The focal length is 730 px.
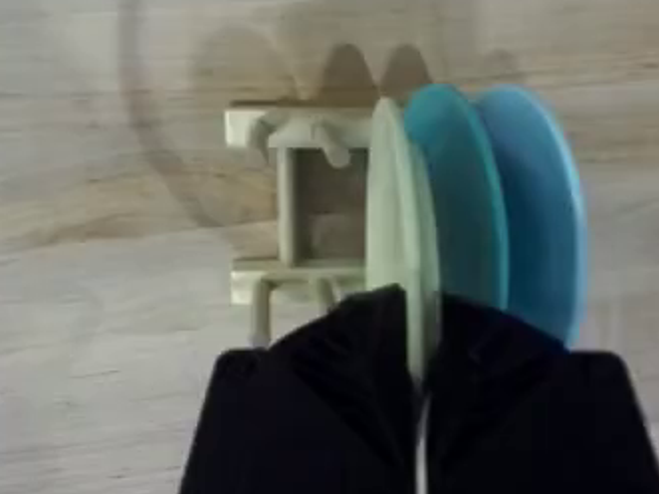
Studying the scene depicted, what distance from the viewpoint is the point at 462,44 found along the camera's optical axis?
12.11 inches

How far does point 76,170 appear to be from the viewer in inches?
12.29

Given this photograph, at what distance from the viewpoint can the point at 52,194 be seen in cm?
31.5

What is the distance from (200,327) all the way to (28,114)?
0.112m

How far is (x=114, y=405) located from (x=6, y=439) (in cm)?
4.9

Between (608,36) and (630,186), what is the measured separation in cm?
7.0

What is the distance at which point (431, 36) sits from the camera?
1.003ft

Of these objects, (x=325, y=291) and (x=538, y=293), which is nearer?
(x=538, y=293)

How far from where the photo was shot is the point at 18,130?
1.005 ft

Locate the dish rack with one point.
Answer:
(285,208)

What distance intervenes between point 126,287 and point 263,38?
12.2cm

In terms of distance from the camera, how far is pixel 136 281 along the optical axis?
1.078 ft

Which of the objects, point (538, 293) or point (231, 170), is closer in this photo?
point (538, 293)

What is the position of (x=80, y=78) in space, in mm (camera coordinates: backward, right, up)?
(-302, -97, 66)

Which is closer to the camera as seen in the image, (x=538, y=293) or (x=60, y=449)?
(x=538, y=293)

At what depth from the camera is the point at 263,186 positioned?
12.56 inches

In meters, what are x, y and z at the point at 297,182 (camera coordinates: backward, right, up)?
(-0.318, -0.013, 0.028)

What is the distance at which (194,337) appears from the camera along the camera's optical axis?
1.109 feet
